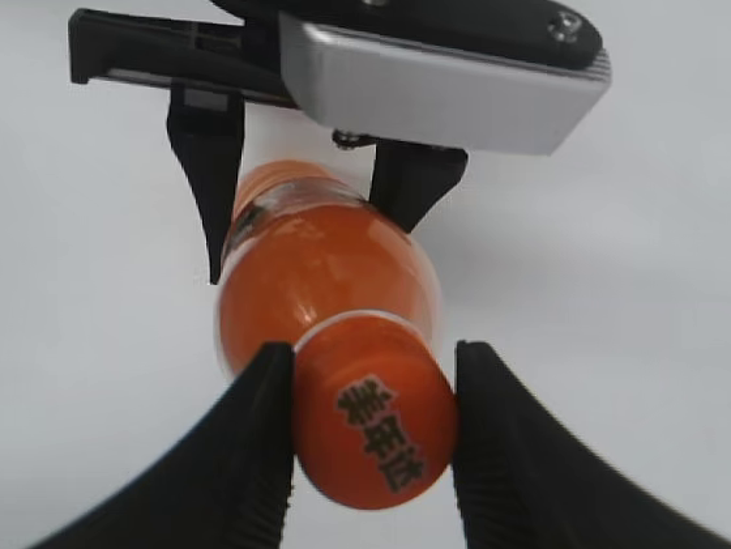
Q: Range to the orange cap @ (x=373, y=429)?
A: About 11.0 cm from the camera.
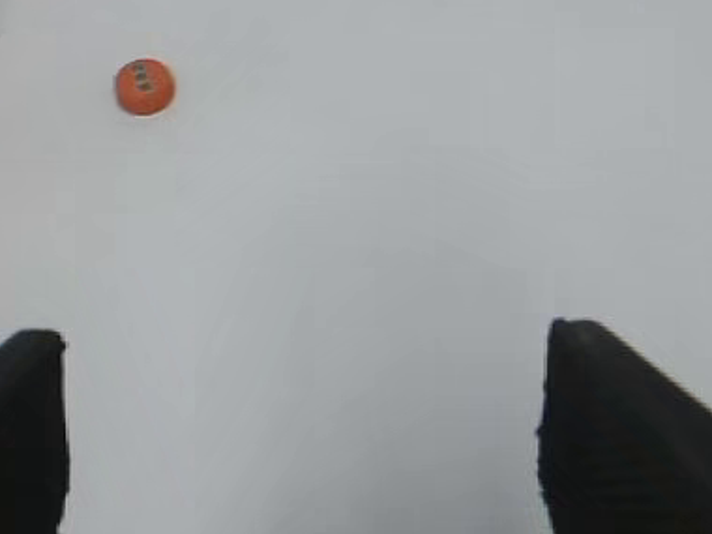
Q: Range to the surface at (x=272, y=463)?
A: About 36.8 cm from the camera.
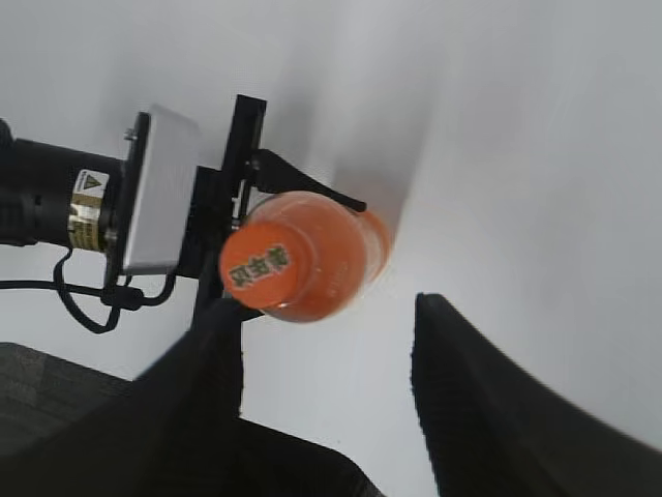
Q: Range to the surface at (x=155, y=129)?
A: About 22.4 cm from the camera.
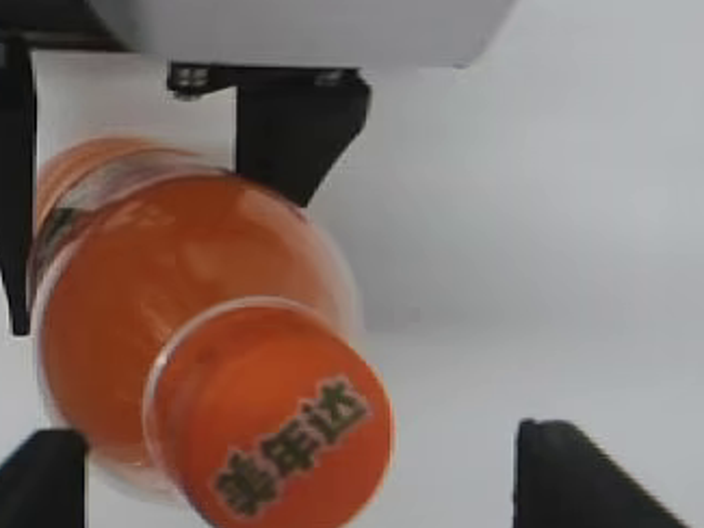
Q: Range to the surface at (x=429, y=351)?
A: About 39.8 cm from the camera.
